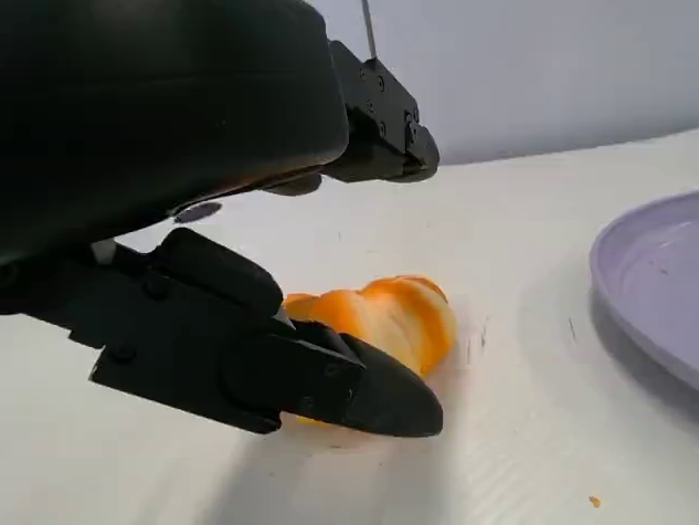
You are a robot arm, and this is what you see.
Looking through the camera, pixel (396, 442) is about 19 centimeters away.
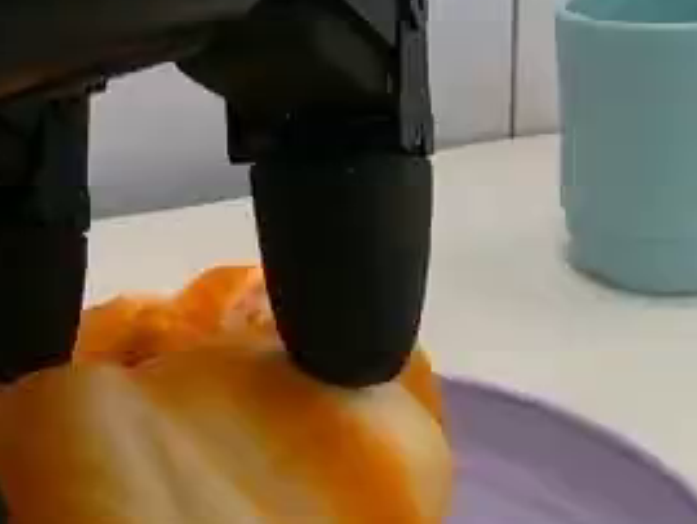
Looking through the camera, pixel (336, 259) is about 14 centimeters away.
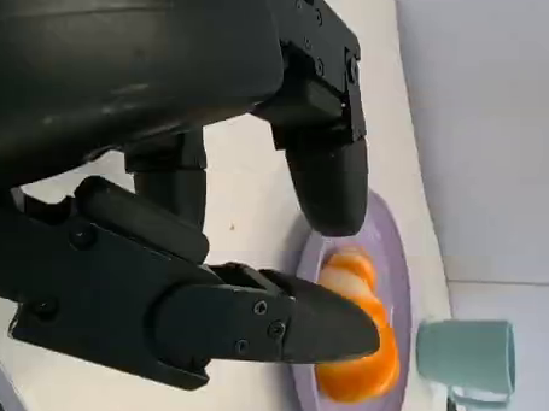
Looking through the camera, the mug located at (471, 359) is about 49 centimeters away.
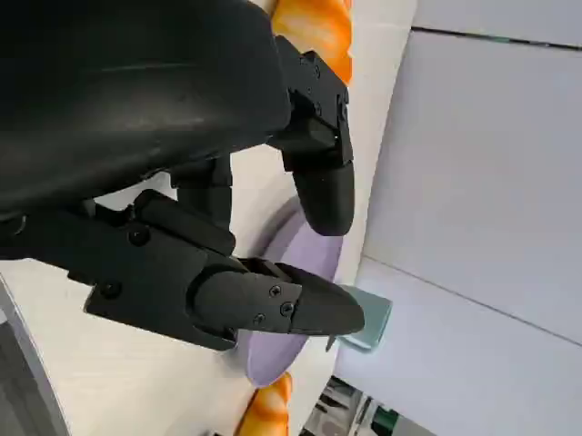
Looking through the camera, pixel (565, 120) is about 44 centimeters away.
